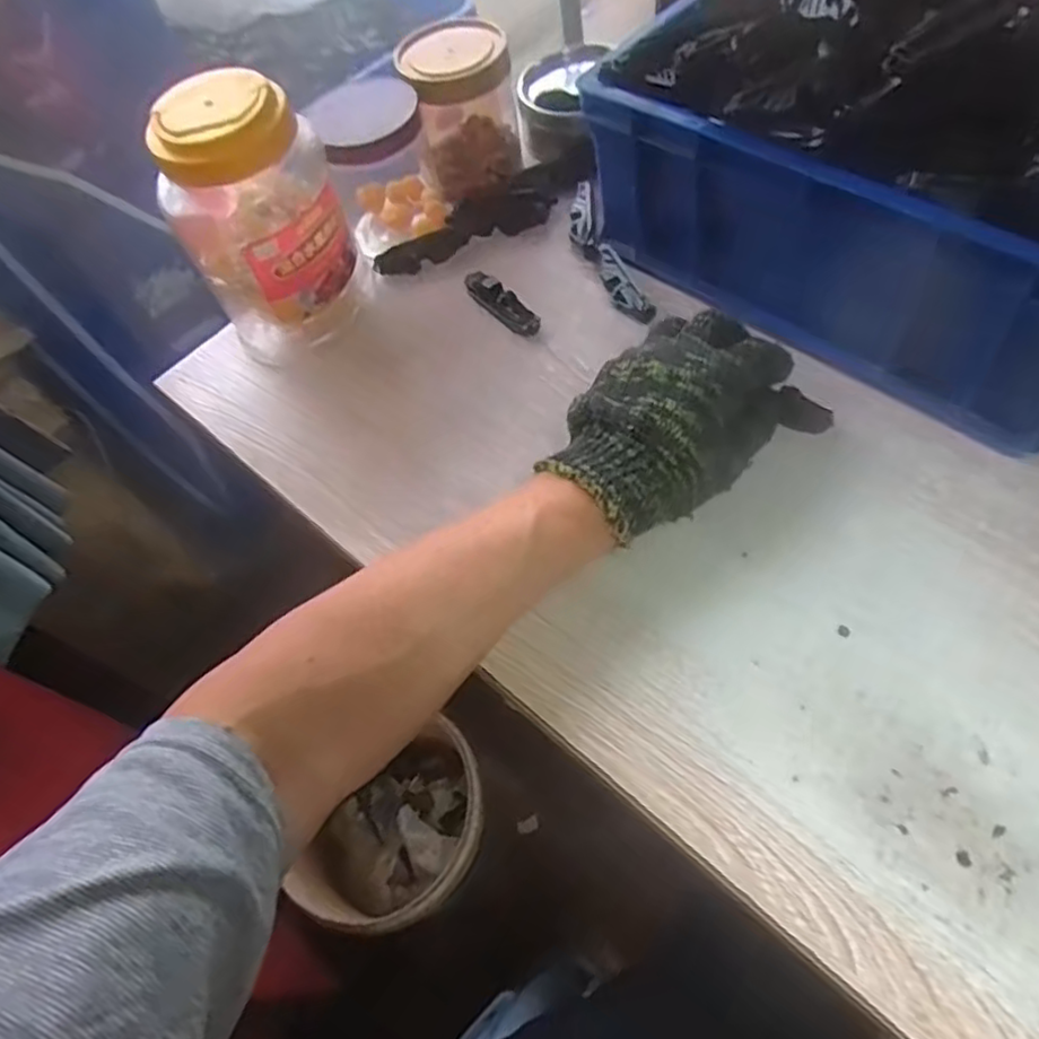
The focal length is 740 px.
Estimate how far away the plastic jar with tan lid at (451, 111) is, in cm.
60.1
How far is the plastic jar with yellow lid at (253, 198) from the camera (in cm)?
49.8
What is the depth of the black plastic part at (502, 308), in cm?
54.8
